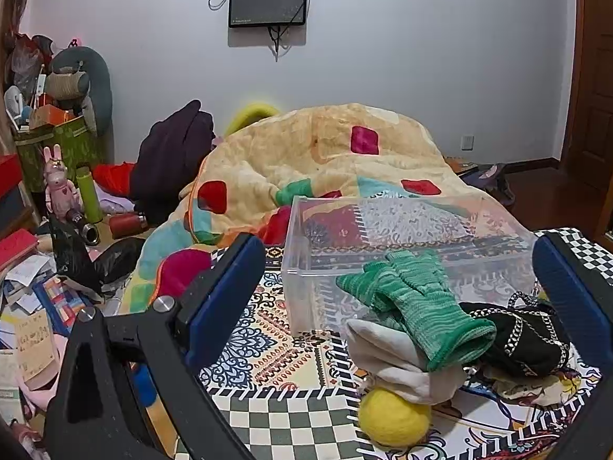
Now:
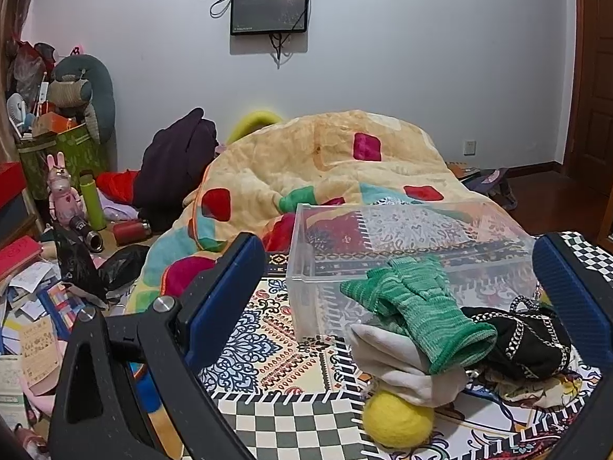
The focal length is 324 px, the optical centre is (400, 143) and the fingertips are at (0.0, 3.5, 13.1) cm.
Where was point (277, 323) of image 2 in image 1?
[272, 317]
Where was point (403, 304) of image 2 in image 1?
[401, 299]
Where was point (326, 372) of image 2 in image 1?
[322, 368]
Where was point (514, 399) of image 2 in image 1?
[512, 397]
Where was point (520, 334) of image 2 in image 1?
[519, 331]
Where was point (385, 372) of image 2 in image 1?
[382, 369]
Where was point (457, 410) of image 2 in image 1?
[455, 407]
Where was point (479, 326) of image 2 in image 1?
[478, 322]
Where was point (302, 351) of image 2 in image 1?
[297, 346]
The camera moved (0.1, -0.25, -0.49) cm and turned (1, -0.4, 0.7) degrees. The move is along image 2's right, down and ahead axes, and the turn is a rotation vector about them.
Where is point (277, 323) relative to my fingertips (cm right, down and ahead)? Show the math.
In image 1: (272, 317)
Lens distortion: too large to triangulate
Depth by eye ≈ 26.6 cm
Right of the camera ≈ -12.2 cm
Down from the camera ≈ 17.7 cm
From the fingertips = (right, down, depth) - fingertips = (-12.2, 17.7, 26.6) - (0.0, 3.5, 13.1) = (-12.2, 14.2, 13.5) cm
Between the fingers? no
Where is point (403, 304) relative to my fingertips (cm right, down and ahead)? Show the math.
In image 1: (401, 299)
Lens distortion: too large to triangulate
Depth by eye ≈ 18.5 cm
Right of the camera ≈ 0.2 cm
Down from the camera ≈ 10.1 cm
From the fingertips = (right, down, depth) - fingertips = (0.2, 10.1, 18.5) - (0.0, 3.5, 13.1) = (0.2, 6.6, 5.4) cm
Between the fingers? no
